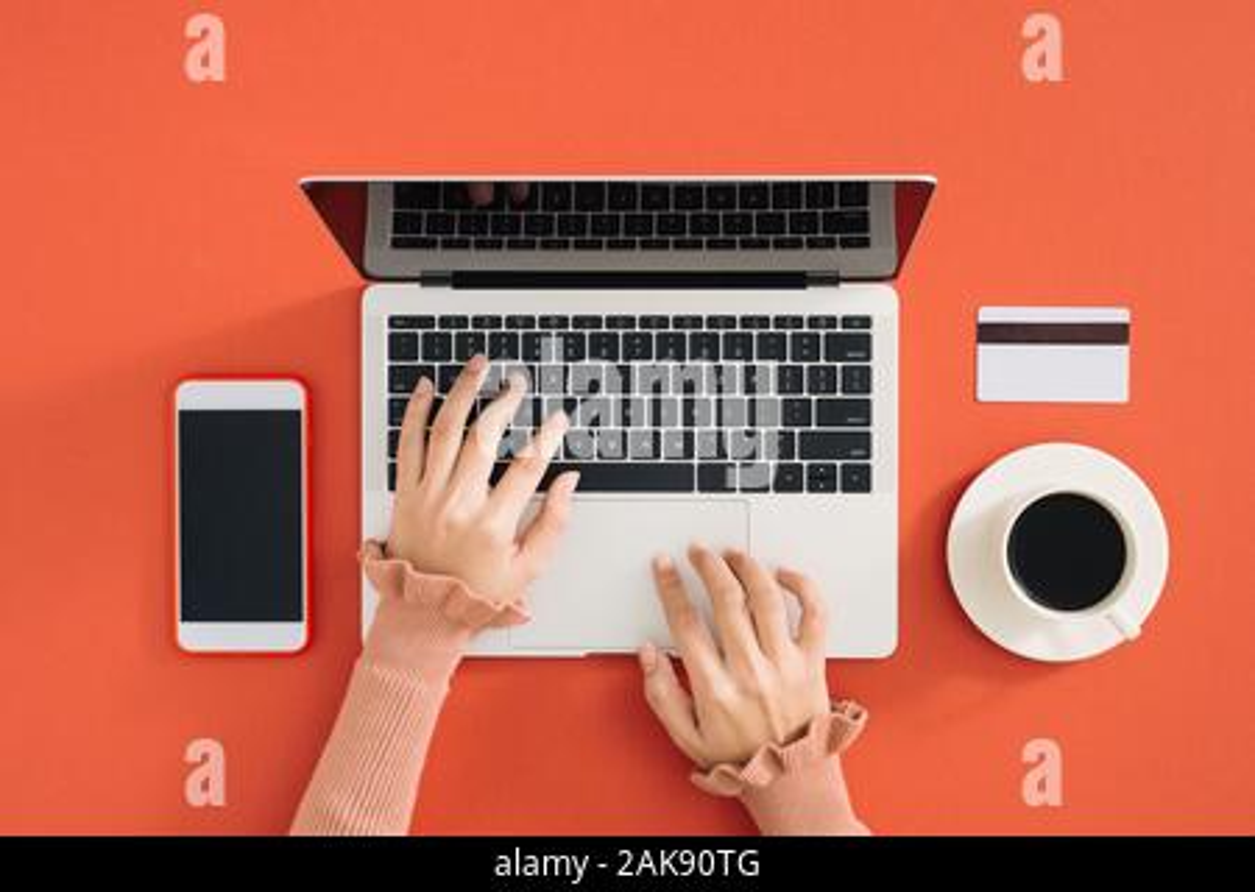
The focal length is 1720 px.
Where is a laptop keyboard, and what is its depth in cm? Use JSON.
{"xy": [662, 394], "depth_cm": 94.0}
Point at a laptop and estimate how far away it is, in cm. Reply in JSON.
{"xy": [653, 372], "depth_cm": 94.1}
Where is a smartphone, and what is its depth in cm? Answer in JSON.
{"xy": [241, 517], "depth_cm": 95.8}
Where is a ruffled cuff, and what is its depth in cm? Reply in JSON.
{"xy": [796, 779], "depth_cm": 92.0}
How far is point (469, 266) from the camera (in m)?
0.937
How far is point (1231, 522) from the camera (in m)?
0.966
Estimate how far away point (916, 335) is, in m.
0.964
